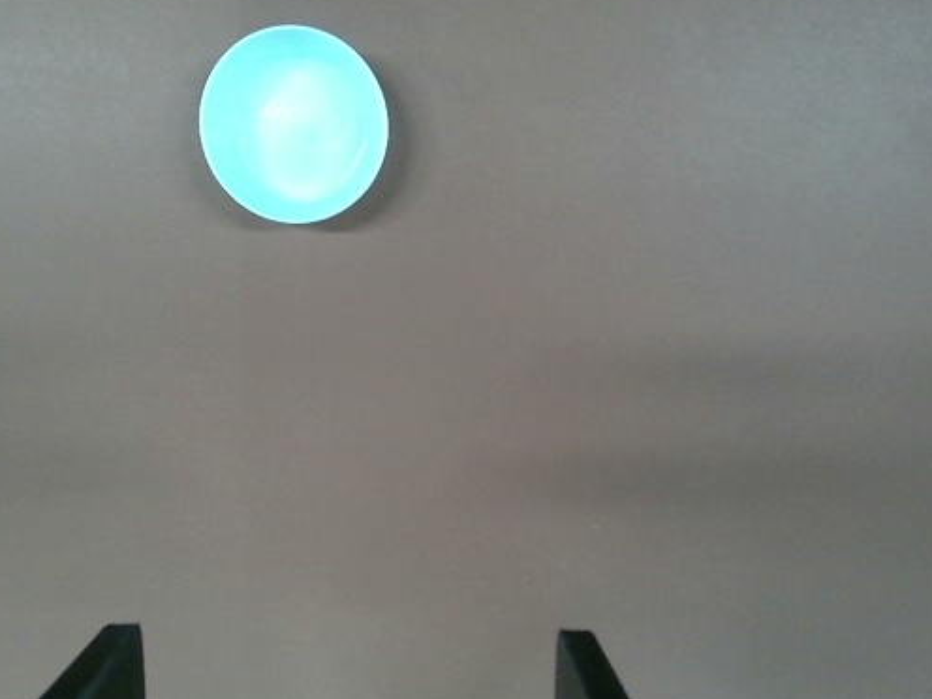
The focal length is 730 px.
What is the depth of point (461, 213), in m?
0.51
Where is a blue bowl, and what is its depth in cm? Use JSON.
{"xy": [294, 113], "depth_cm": 48.2}
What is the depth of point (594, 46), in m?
0.48
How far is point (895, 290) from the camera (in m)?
0.52
